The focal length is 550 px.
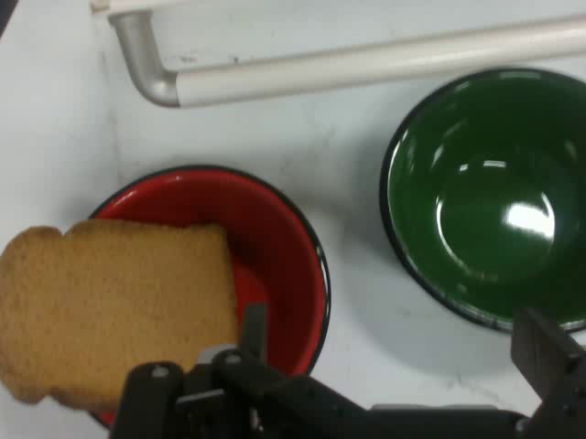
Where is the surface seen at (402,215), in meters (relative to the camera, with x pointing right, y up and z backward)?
(0.065, 0.002, -0.332)

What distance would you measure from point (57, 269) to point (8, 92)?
188 mm

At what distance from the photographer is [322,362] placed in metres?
0.344

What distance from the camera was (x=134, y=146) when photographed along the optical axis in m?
0.395

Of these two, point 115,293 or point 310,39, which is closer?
point 115,293

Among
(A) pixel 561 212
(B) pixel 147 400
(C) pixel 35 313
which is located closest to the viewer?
(B) pixel 147 400

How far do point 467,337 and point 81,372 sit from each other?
0.223 metres

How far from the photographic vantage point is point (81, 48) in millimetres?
420

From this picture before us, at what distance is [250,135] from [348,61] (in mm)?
136

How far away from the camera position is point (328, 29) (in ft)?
1.330

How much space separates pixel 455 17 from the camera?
1.303ft

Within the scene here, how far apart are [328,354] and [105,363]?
13.1 centimetres

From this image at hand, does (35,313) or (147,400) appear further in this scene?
(35,313)

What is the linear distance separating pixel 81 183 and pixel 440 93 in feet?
0.815

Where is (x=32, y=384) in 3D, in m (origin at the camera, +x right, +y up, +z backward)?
(-0.133, -0.085, -0.285)

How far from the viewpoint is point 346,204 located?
370 mm

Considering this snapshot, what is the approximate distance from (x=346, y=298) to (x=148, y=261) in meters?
0.125

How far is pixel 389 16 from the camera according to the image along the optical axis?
0.403m

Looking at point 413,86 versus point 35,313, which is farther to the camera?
point 413,86

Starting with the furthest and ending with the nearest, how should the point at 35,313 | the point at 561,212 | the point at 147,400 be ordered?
the point at 561,212, the point at 35,313, the point at 147,400

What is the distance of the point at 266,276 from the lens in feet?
1.169

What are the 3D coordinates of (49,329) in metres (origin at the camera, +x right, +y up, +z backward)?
(-0.126, -0.057, -0.289)

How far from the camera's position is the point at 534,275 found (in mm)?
343
